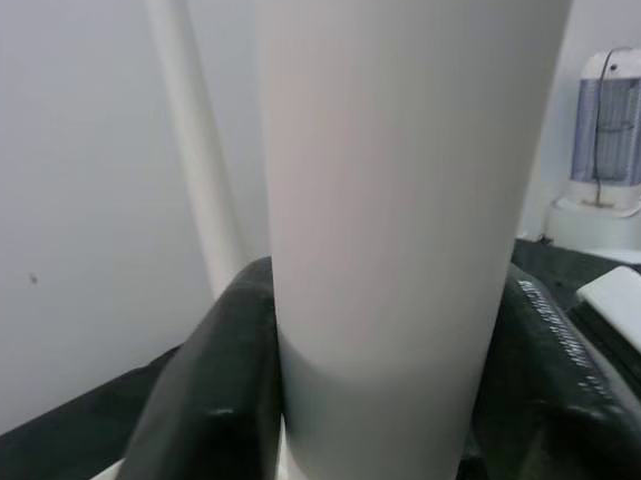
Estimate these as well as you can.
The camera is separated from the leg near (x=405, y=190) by 0.05 m.
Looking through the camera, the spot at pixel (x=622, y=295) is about 0.11 m away.
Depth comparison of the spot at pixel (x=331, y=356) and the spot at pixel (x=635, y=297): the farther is the spot at pixel (x=635, y=297).
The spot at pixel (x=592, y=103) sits 0.83 m from the camera.
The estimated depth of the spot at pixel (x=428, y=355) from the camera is 0.06 m.
